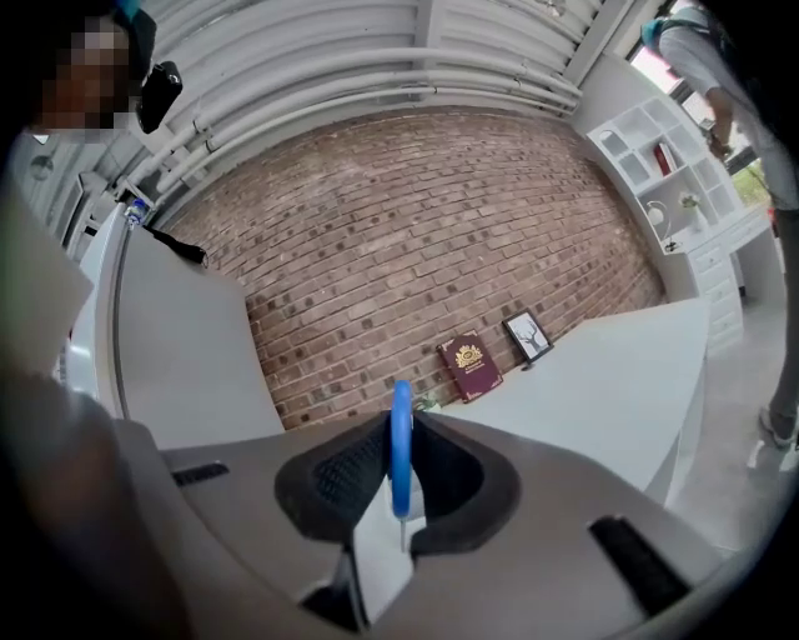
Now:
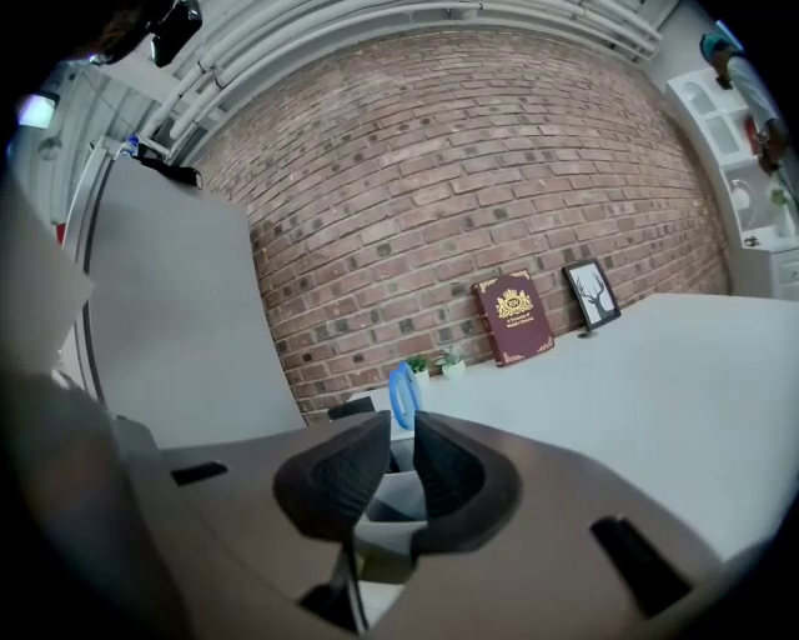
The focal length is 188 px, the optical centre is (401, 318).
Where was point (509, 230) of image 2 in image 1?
[459, 300]
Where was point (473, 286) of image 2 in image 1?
[437, 347]
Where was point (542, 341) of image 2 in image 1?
[493, 379]
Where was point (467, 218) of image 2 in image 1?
[428, 295]
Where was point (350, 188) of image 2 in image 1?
[335, 272]
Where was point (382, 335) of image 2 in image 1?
[371, 392]
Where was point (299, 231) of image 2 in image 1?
[292, 308]
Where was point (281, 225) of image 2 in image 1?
[274, 301]
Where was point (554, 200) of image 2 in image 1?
[491, 270]
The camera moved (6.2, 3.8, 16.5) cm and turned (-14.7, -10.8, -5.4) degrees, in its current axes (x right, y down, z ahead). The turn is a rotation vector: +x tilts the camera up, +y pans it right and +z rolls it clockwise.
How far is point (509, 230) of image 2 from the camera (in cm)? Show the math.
In image 1: (459, 300)
Lens distortion: too large to triangulate
Depth ≈ 49.1 cm
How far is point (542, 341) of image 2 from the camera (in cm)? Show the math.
In image 1: (493, 379)
Lens distortion: too large to triangulate
Depth ≈ 41.9 cm
